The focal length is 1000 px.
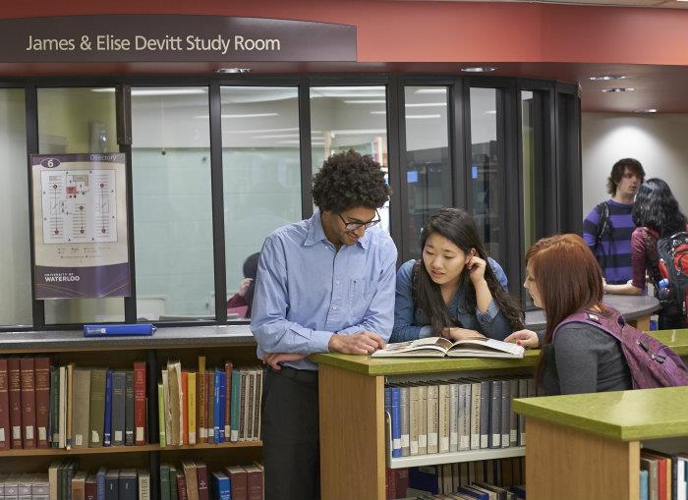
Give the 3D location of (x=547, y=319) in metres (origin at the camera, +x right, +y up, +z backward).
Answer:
(0.62, -0.21, -3.06)

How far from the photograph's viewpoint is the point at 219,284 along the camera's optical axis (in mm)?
5688

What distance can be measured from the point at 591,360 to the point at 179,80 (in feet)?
11.0

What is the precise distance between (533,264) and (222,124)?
3.39 meters

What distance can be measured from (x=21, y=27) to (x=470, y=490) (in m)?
3.12

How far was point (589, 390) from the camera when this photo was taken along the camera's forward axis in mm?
2879

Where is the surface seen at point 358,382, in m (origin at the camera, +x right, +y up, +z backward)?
(0.04, -0.42, -3.16)

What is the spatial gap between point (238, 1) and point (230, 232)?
1.36m

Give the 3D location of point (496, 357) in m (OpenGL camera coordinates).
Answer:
(0.48, -0.34, -3.19)

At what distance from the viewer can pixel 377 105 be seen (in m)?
6.00

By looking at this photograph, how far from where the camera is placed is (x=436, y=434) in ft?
10.7

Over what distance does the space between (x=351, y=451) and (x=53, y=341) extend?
252 centimetres

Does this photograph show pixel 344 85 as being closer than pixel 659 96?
Yes

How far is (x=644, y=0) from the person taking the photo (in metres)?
5.77

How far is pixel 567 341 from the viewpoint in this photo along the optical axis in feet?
9.53

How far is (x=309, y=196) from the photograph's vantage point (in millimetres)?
5836

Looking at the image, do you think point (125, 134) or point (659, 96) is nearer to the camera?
point (125, 134)

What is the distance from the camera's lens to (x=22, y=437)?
5.32m

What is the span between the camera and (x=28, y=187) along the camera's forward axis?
559 centimetres

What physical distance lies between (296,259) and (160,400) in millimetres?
2235
